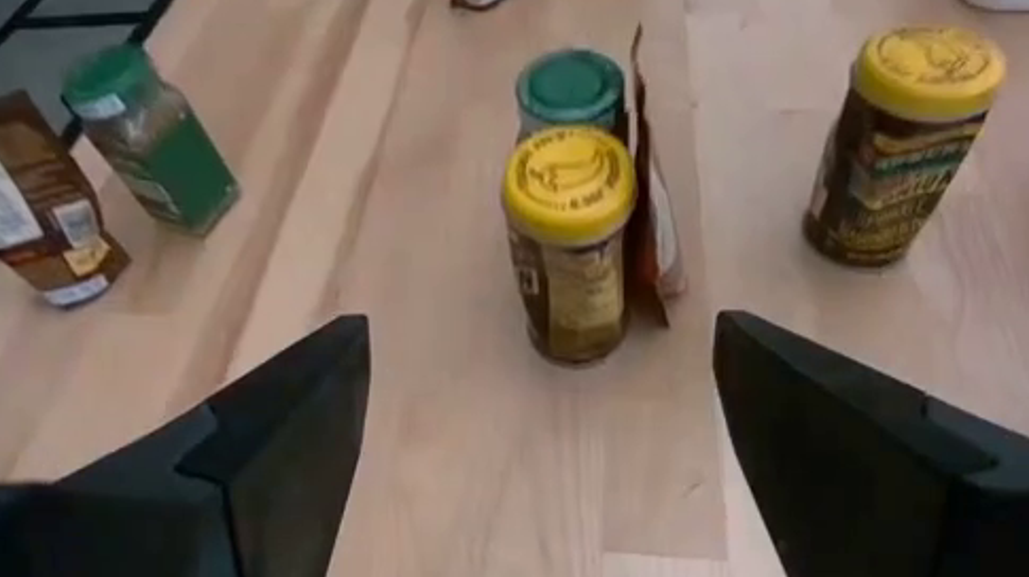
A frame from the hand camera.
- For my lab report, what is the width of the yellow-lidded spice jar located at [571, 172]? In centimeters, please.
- roughly 4.1 cm
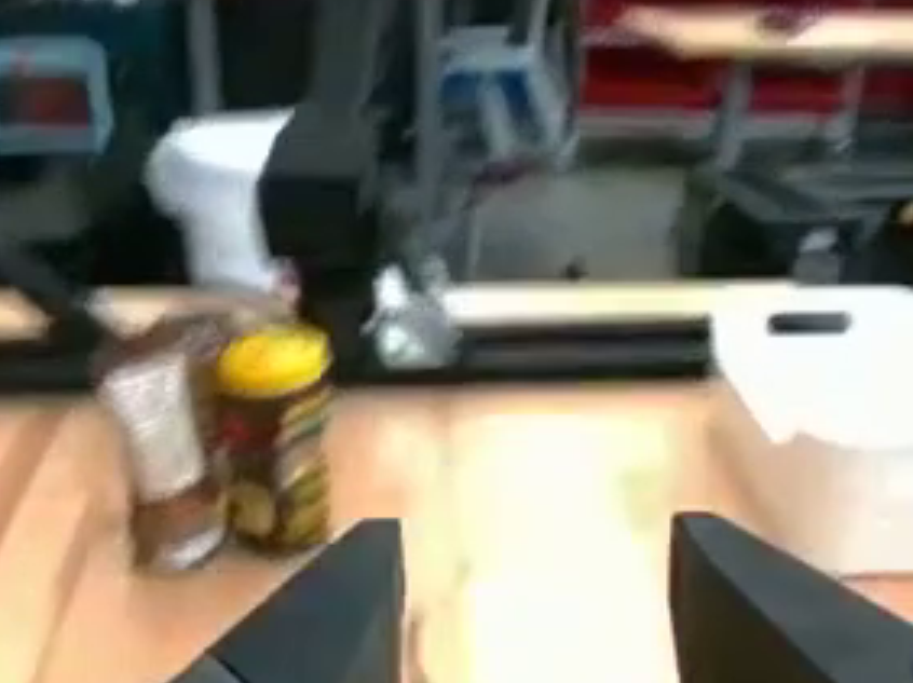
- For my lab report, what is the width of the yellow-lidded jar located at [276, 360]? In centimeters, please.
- roughly 4.7 cm
